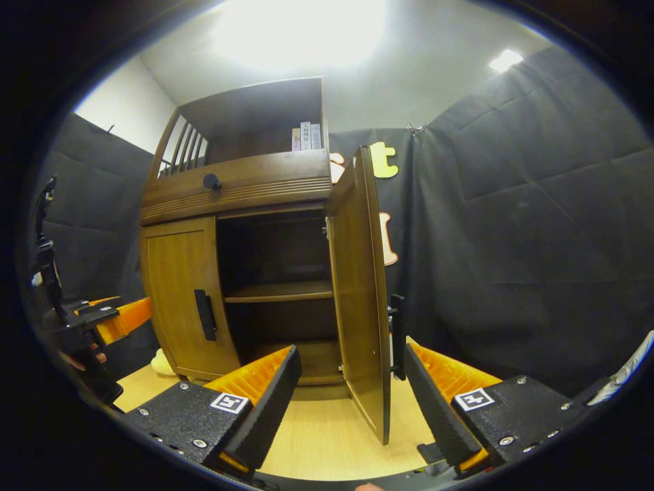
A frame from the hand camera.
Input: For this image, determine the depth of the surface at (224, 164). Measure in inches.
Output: That's 19.1 inches.
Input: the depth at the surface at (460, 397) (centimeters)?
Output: I'd say 5.5 centimeters.
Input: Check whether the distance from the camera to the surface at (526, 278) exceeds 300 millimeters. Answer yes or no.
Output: Yes
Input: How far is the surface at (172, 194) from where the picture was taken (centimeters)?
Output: 46.9 centimeters or so.
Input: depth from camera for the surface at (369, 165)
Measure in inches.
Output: I'd say 8.2 inches.
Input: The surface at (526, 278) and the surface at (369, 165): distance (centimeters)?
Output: It comes to 64.8 centimeters.
